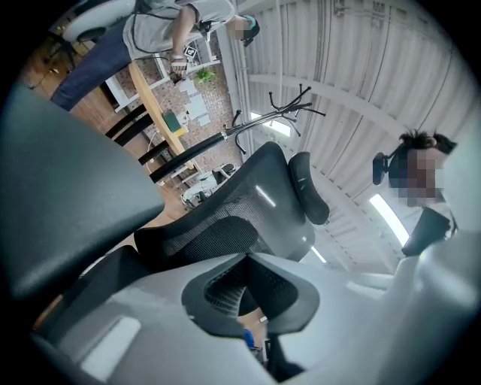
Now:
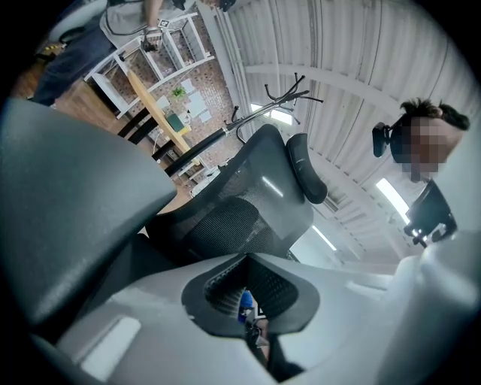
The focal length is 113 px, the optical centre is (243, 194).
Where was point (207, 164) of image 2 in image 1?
[202, 168]
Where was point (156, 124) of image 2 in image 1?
[153, 122]
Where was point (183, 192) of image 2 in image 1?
[174, 195]
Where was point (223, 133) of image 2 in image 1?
[221, 138]
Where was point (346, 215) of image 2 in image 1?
[337, 228]
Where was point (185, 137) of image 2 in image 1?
[181, 138]
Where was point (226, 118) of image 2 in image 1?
[225, 123]
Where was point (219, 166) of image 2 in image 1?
[214, 171]
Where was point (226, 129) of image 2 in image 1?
[225, 134]
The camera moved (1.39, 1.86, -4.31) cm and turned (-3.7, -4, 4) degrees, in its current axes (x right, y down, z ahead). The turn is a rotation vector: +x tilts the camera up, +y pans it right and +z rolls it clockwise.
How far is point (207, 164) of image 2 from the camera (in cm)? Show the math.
Same point in image 1: (202, 168)
Lens distortion: small
Corrected for the turn = (202, 168) rotated by (3.7, 4, -4) degrees = (208, 164)
Disparity in x = 208 - 207 = 1 px, too small to triangulate
Depth ~ 345.8 cm
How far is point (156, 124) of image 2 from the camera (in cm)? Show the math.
Same point in image 1: (153, 122)
Lens distortion: too large to triangulate
Depth ~ 55.8 cm
